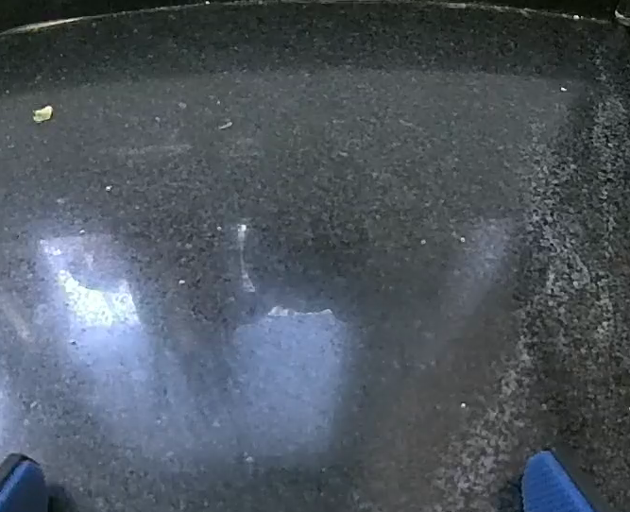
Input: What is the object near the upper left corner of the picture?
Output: It is a small, pale yellowish fragment whose exact identity is unclear.
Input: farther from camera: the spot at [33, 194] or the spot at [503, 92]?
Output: The spot at [503, 92].
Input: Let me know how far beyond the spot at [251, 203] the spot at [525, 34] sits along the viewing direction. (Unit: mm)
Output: ~68 mm.
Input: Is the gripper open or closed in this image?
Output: The gripper is open.
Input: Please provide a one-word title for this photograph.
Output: Surface
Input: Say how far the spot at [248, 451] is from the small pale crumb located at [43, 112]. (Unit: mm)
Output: ~144 mm.
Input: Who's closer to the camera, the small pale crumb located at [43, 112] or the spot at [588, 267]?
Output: The spot at [588, 267].
